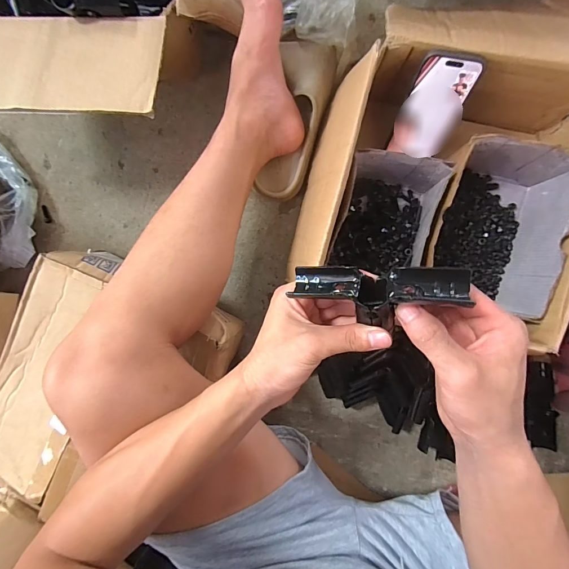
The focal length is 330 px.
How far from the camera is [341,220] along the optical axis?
420 mm

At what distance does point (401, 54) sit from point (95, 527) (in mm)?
573

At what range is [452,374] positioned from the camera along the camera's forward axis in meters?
0.227

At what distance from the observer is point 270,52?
40.1 cm

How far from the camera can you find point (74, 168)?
0.528 meters

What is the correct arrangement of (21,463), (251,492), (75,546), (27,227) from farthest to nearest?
1. (27,227)
2. (21,463)
3. (251,492)
4. (75,546)

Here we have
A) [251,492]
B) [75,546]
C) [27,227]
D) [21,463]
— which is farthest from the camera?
[27,227]

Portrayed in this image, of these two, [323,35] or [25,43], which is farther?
[323,35]

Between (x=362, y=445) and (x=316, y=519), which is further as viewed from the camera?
(x=362, y=445)

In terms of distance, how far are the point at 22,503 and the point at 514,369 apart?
1.912 feet

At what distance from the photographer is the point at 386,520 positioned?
432 mm

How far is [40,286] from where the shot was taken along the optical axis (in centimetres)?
40.7

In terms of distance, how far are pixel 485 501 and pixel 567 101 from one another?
484mm

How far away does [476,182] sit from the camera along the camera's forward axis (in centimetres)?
50.9

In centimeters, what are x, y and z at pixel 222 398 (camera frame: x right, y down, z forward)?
(-5.4, 9.7, 27.7)

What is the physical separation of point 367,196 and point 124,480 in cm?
47.2

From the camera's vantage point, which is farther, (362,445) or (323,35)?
(362,445)

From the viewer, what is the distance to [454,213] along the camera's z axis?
0.503m

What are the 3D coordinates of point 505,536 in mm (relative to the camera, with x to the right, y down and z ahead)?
(162, 186, 254)

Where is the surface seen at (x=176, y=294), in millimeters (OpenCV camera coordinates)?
(-120, 11, 351)

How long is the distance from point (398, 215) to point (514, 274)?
181 mm

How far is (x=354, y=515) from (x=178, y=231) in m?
0.418

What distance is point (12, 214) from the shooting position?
499 millimetres
